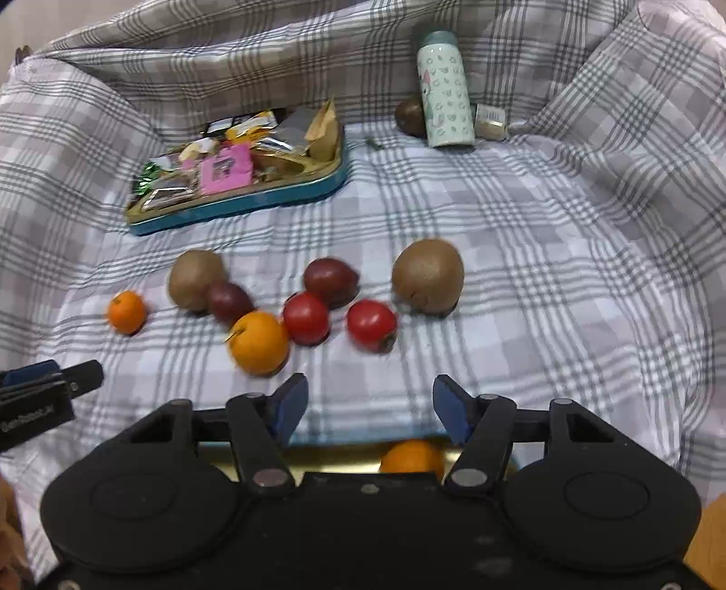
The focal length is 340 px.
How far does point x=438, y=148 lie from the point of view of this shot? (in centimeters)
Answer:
Roughly 41.6 cm.
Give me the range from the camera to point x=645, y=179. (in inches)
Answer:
Maybe 9.3 in.
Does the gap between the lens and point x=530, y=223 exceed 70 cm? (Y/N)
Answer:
N
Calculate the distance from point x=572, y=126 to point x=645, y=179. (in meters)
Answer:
Around 0.162 m.
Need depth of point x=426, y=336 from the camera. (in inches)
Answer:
Around 9.5 in.
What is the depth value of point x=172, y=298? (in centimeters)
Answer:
Its depth is about 25.5 cm.
